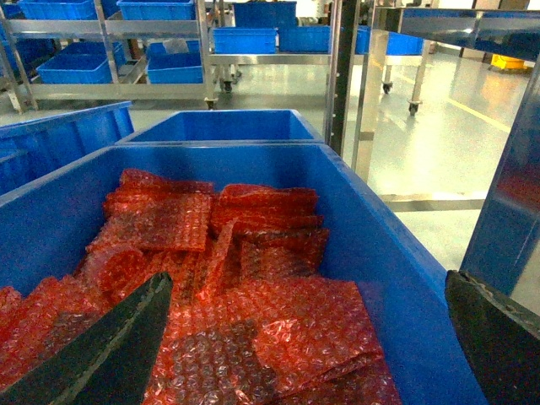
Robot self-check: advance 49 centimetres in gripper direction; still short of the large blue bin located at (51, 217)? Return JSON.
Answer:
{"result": false}
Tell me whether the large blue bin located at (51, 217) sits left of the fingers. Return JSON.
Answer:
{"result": true}
